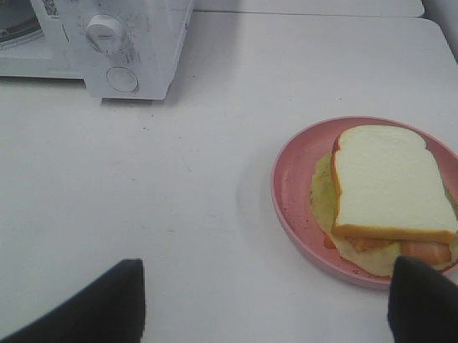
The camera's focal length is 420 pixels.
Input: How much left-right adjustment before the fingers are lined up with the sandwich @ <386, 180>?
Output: 0.117 meters right
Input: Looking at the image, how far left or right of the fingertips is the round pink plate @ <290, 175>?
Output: 0.032 meters right
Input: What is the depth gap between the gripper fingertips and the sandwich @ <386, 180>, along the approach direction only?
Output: 0.263 meters
